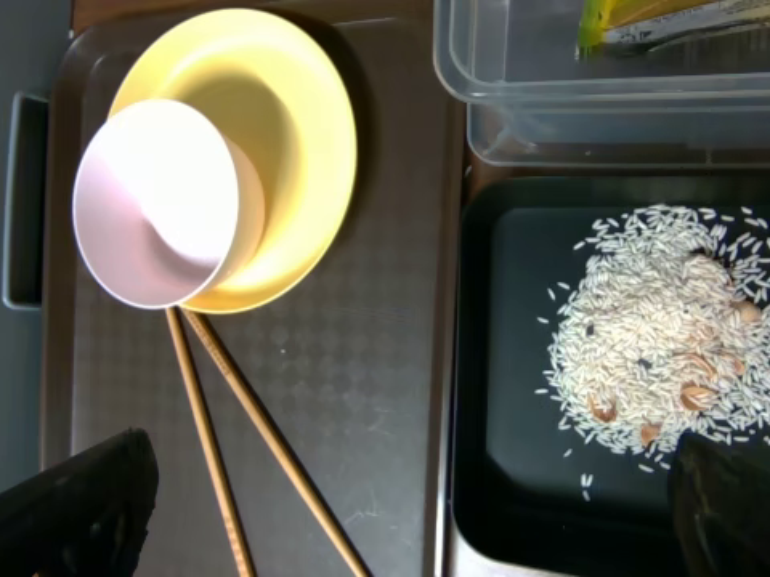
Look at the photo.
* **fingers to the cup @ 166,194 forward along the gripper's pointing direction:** 0.267 metres.
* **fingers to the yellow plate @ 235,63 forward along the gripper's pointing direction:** 0.286 metres.
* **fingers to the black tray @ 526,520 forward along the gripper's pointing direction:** 0.132 metres.
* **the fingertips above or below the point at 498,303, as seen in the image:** Below.
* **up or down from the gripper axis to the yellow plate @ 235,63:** Up.
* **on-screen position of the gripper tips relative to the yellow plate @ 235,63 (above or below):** Below.
